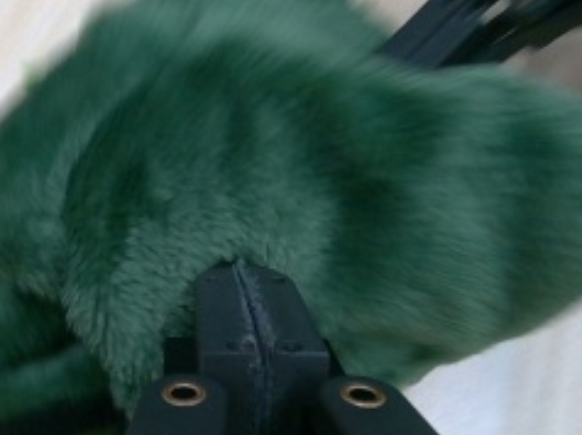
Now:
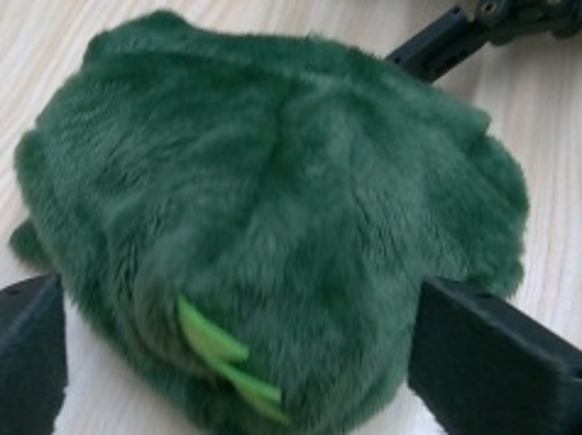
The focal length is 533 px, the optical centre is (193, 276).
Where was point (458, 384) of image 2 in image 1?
on the gripper
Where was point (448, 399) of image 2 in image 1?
on the gripper
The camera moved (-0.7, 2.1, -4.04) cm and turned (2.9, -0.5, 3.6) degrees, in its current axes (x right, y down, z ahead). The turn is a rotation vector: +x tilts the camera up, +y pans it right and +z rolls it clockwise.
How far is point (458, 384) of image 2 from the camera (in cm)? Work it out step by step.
In image 1: it moves with the camera, so can't triangulate
Depth by eye ~ 8.7 cm
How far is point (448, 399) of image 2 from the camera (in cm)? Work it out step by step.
In image 1: it moves with the camera, so can't triangulate
Depth by eye ~ 9.0 cm
